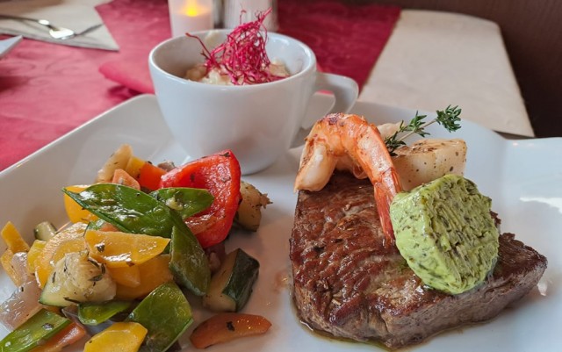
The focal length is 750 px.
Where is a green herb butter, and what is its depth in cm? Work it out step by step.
Location: (446, 233)
Edge pixels: (421, 185), (473, 286)
Apparent size = sqrt((473 - 421)^2 + (286 - 185)^2) = 114 px
Physical size: about 4.8 cm
Depth = focal length * physical size / apparent size = 750 * 4.8 / 114 = 31.6 cm
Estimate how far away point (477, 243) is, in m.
0.317
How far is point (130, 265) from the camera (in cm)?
31.9
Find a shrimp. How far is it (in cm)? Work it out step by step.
Location: (351, 157)
Edge pixels: (312, 128), (393, 196)
Apparent size = sqrt((393 - 312)^2 + (196 - 128)^2) = 106 px
Physical size: about 5.2 cm
Depth = focal length * physical size / apparent size = 750 * 5.2 / 106 = 36.8 cm
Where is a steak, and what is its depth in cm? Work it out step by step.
Location: (383, 276)
Edge pixels: (290, 248), (520, 298)
Apparent size = sqrt((520 - 290)^2 + (298 - 248)^2) = 235 px
Physical size: about 10.3 cm
Depth = focal length * physical size / apparent size = 750 * 10.3 / 235 = 32.9 cm
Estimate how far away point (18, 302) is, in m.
0.326
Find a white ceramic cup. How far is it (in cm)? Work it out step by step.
Location: (241, 105)
Edge pixels: (157, 96), (352, 104)
Apparent size = sqrt((352 - 157)^2 + (104 - 96)^2) = 195 px
Physical size: about 10.7 cm
Depth = focal length * physical size / apparent size = 750 * 10.7 / 195 = 41.2 cm
